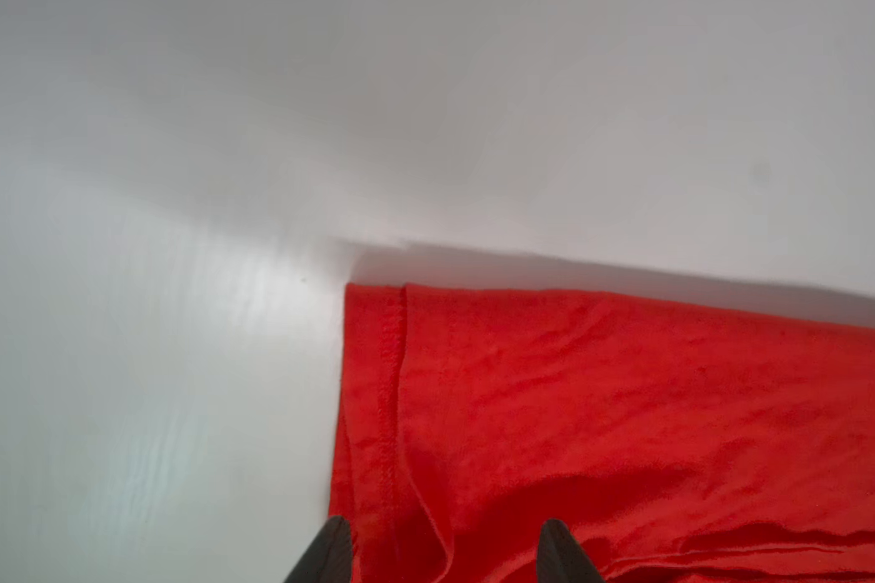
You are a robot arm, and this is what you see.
- You're trying to reach the stitched hem at (385, 388). Move left or right?
- Left
- Along the gripper's pointing direction, how far is the fingertip plane from the stitched hem at (385, 388)?
- Roughly 55 mm
